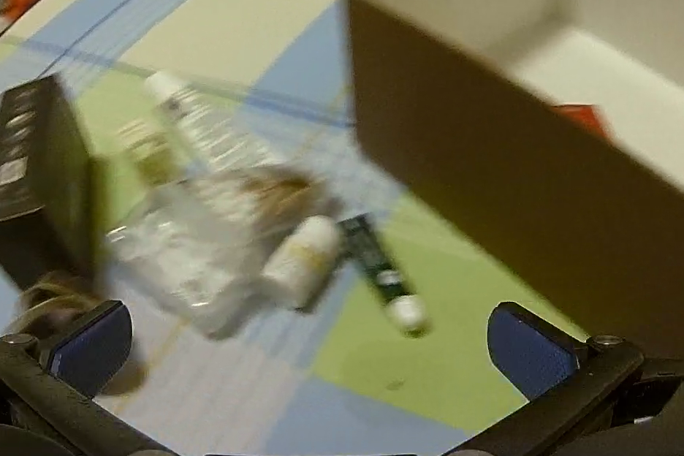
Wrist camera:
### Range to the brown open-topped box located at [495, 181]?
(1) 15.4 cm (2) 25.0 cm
(2) 25.0 cm

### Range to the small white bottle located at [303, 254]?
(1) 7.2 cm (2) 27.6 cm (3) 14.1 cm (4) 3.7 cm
(2) 27.6 cm

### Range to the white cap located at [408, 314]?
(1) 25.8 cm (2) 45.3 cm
(1) 25.8 cm

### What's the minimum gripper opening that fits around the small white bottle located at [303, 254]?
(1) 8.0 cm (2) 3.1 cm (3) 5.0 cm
(2) 3.1 cm

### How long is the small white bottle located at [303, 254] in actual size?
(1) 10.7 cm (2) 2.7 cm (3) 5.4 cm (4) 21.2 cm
(3) 5.4 cm

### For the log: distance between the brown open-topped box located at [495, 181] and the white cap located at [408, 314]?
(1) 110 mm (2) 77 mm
(2) 77 mm

